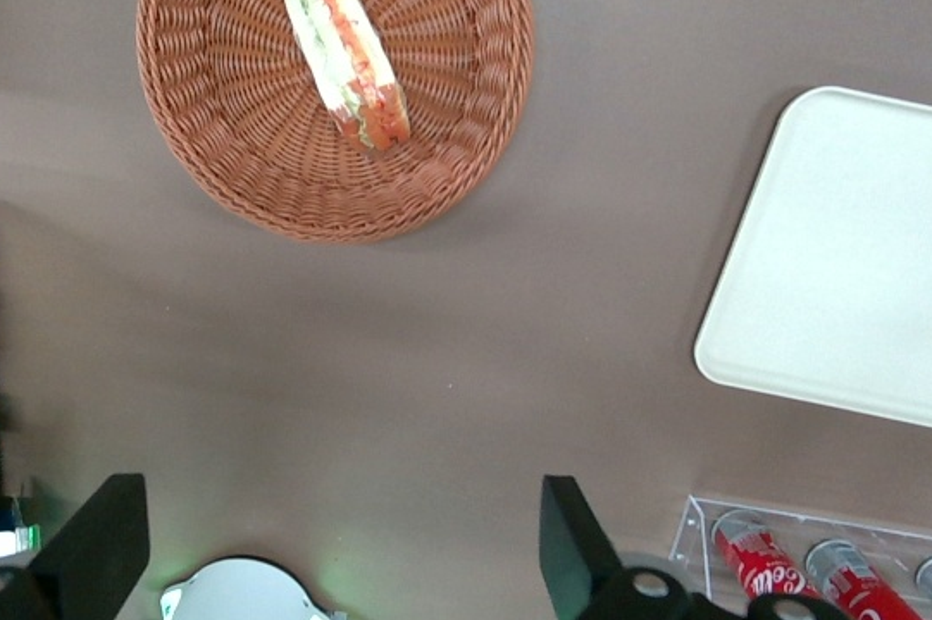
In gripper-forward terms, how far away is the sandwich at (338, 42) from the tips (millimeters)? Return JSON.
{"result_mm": 321}
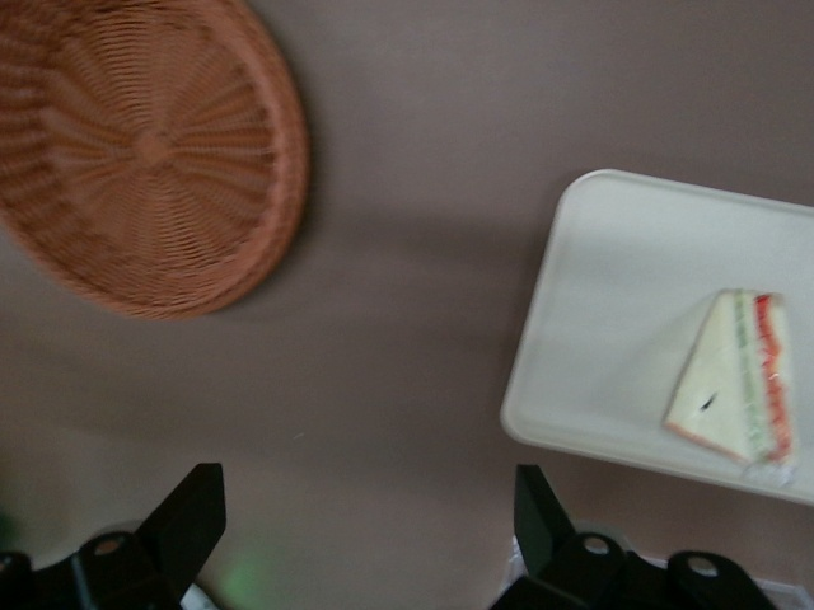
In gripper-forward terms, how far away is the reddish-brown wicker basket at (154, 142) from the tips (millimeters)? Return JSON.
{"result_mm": 295}
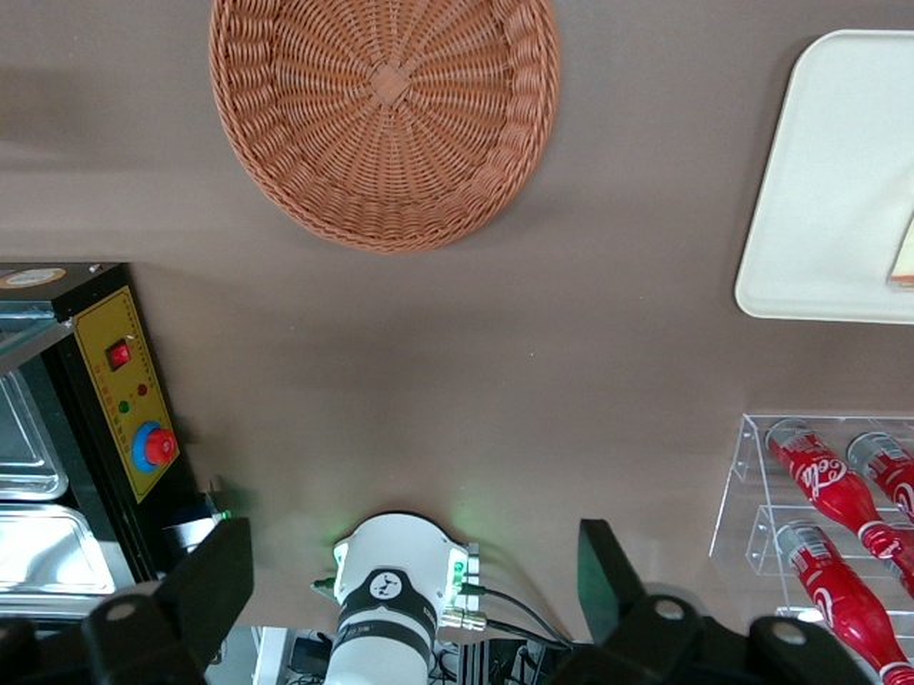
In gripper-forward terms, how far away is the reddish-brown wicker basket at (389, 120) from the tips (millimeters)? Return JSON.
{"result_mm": 387}
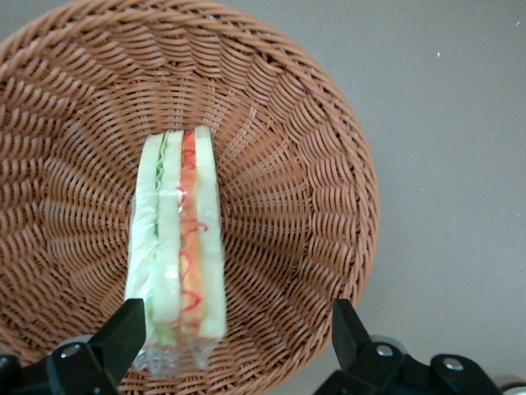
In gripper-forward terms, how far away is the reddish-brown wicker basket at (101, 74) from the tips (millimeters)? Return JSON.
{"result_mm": 87}
